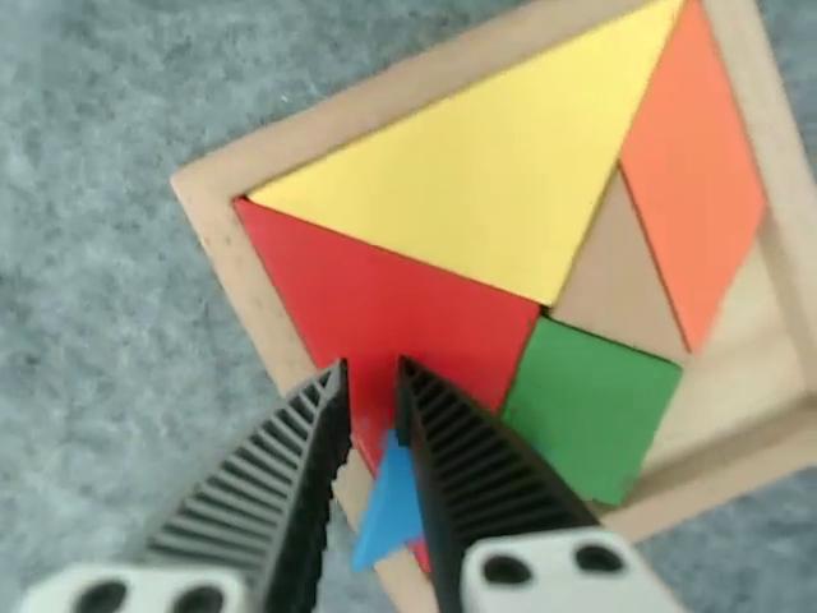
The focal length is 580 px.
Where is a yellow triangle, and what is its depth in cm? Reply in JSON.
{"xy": [497, 179], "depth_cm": 11.4}
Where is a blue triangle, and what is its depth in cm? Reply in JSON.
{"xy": [388, 505], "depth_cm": 12.4}
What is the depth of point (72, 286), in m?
0.124
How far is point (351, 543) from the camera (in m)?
0.137
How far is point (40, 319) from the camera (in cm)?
12.5
